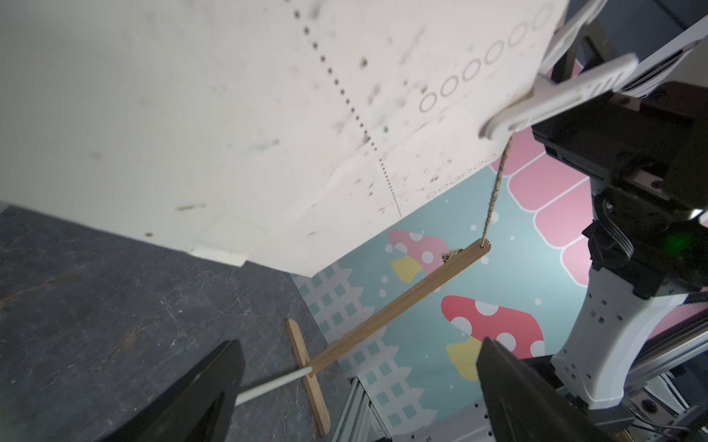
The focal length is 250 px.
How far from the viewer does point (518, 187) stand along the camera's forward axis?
644 mm

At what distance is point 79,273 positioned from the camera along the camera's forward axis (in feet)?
1.003

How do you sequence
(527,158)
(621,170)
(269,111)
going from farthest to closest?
(527,158) → (621,170) → (269,111)

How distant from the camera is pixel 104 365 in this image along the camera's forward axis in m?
0.280

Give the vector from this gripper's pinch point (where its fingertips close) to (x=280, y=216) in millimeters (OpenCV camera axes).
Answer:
(-30, -50, 2)

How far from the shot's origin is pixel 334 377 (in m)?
0.633

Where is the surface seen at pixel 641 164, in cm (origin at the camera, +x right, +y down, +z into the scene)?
(20.3, -3.3, 17.6)

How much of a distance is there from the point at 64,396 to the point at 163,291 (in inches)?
5.97

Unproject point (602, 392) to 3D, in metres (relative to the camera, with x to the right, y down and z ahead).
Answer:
(0.313, 0.213, 0.315)

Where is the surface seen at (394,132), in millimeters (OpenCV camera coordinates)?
(13, -28, 90)

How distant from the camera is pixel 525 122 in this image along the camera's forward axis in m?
0.113

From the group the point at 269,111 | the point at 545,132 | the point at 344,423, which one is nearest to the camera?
the point at 269,111

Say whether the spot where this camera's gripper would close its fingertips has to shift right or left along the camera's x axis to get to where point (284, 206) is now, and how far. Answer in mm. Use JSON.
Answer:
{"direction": "left", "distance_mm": 28}

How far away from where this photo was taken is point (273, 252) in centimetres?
11.5

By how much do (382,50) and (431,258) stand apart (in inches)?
26.43

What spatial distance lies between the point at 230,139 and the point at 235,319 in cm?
49.6

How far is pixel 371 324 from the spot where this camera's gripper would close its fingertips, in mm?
435

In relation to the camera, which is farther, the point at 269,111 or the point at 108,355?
the point at 108,355

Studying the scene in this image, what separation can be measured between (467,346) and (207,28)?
2.563 feet

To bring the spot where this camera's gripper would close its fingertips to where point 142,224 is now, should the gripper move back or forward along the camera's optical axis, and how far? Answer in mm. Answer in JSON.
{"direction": "back", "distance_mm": 26}

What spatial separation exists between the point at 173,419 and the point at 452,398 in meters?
0.789

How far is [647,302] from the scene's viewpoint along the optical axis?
0.798 ft

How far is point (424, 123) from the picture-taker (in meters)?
0.094

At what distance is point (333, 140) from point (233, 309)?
502 mm

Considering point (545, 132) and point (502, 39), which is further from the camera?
point (545, 132)

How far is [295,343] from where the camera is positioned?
22.03 inches
